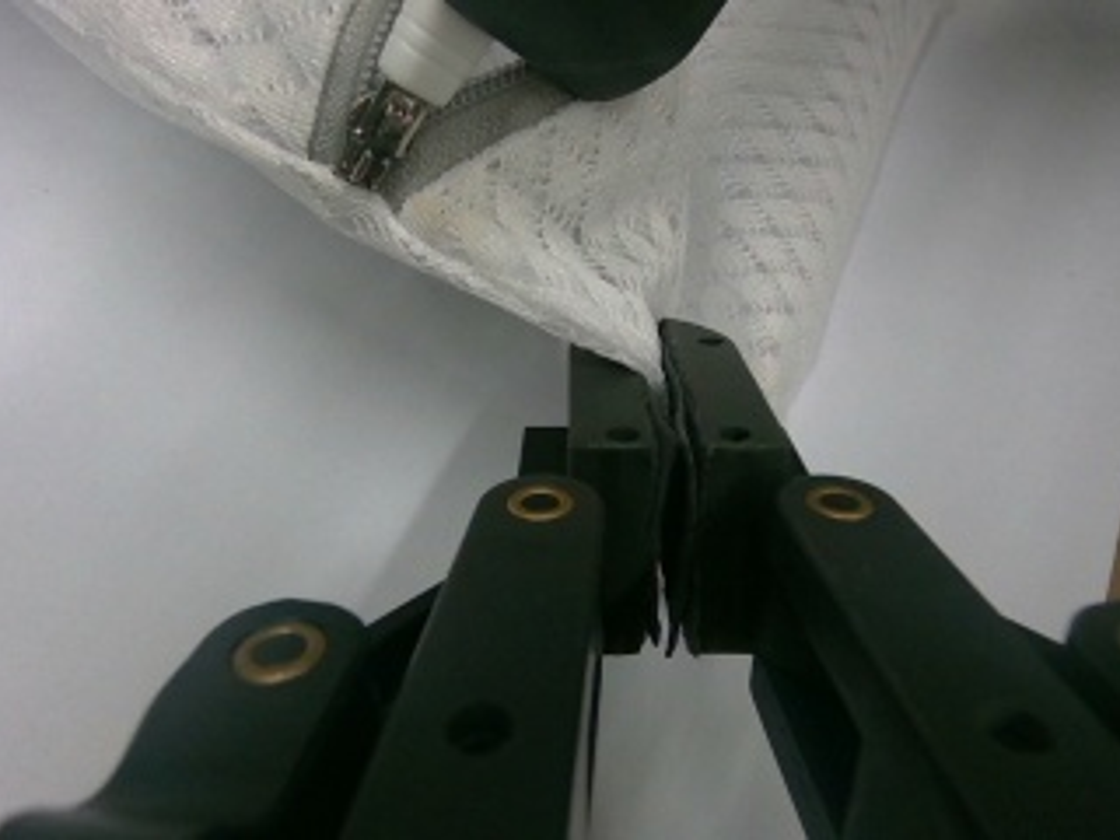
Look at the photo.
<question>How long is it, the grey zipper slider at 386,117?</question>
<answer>1.1 centimetres</answer>
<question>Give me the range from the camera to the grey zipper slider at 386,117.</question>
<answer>8.5 centimetres</answer>
